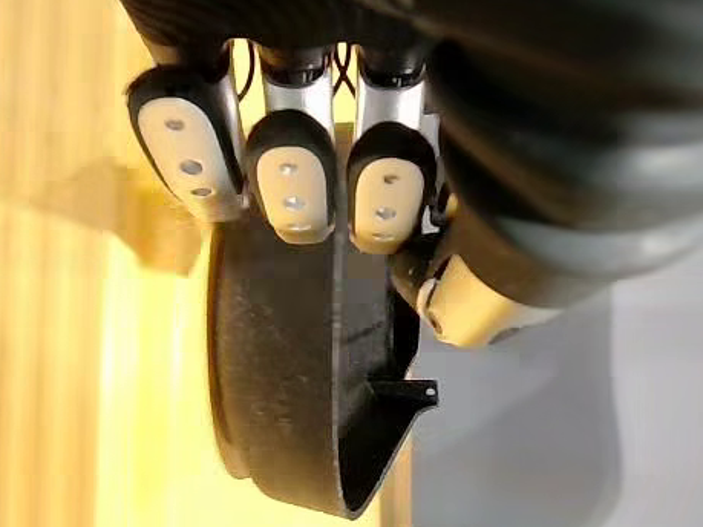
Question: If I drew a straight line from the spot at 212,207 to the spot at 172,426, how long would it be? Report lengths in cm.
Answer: 7

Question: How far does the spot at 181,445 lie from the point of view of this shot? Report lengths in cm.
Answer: 14

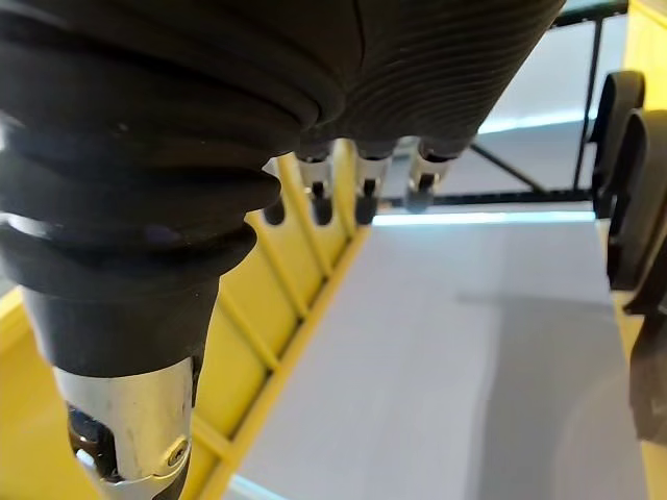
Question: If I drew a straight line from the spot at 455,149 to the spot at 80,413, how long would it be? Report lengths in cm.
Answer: 12

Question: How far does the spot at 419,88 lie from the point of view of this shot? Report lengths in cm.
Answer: 7

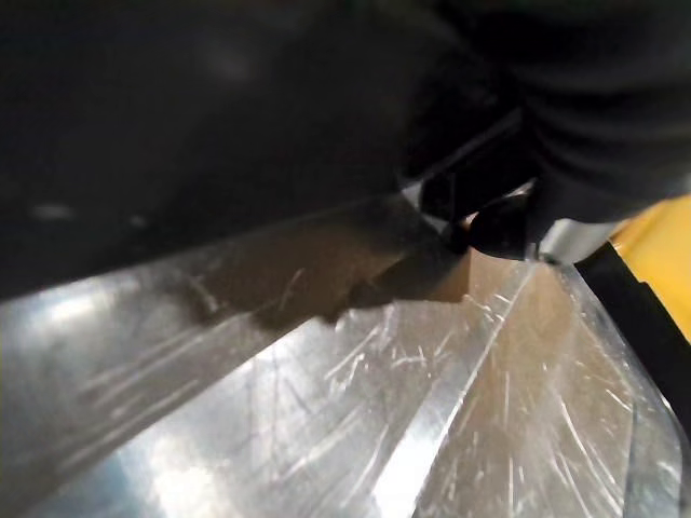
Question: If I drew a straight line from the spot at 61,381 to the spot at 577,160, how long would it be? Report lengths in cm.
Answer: 15

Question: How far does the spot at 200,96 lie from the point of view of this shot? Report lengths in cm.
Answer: 8

